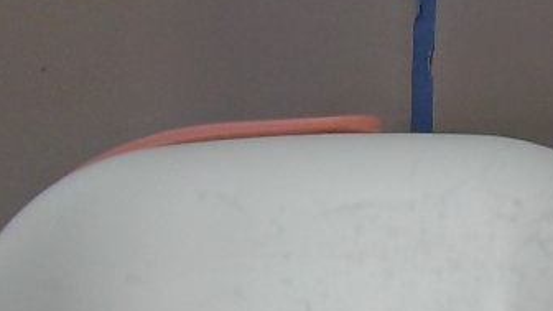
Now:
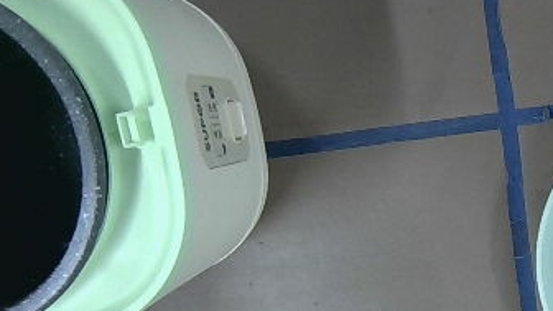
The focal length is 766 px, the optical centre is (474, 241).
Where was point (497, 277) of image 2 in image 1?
out of view
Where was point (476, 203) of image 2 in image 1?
out of view
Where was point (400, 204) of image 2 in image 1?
out of view
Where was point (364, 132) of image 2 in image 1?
out of view
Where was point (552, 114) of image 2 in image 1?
out of view
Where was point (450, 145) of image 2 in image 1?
out of view
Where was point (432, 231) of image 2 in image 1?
out of view
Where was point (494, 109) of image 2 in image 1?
out of view
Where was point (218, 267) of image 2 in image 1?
out of view
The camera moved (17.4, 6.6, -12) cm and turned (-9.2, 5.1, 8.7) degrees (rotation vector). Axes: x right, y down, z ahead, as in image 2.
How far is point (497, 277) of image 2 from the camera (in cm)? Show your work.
Match in image 1: out of view, so can't triangulate
Estimated depth ≈ 48.1 cm
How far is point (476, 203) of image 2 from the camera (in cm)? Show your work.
Match in image 1: out of view, so can't triangulate
Estimated depth ≈ 47.3 cm
